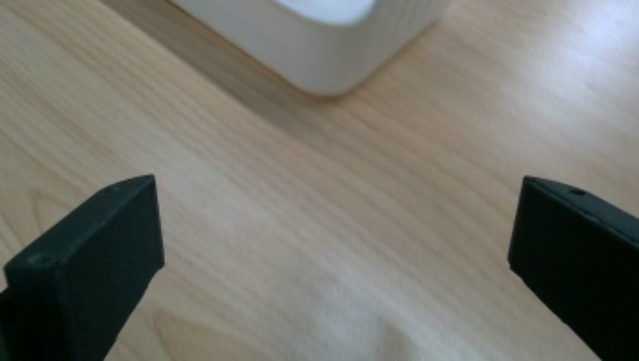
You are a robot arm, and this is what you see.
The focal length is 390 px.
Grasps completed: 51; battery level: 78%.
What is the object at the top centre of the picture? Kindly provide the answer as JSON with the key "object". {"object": "white container with a rounded corner"}
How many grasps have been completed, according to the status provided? A total of 51 grasps have been completed.
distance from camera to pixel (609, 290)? I'd estimate 71 millimetres.
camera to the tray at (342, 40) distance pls 152 millimetres, roughly.
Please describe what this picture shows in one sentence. The picture shows a light wood-grain surface with part of a white, round-cornered container at the top and two dark gripper fingers at the left and right edges.
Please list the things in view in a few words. White container, wood-grain surface, two black gripper fingers.
